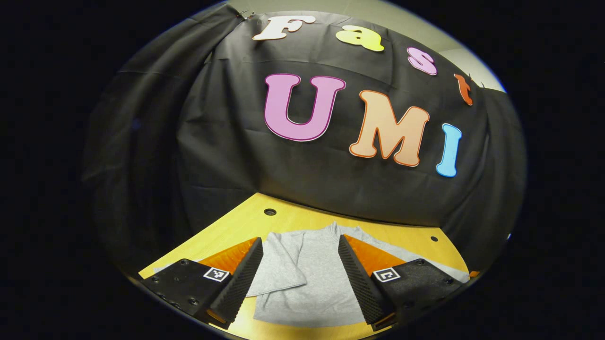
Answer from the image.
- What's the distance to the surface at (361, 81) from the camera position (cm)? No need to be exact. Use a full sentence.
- In this image, the depth of the surface at (361, 81) is roughly 45cm.
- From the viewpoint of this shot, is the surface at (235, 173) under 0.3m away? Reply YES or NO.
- NO
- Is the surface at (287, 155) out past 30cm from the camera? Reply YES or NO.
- YES
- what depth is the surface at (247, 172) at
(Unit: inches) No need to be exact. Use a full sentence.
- The estimated depth of the surface at (247, 172) from the camera is 26in.
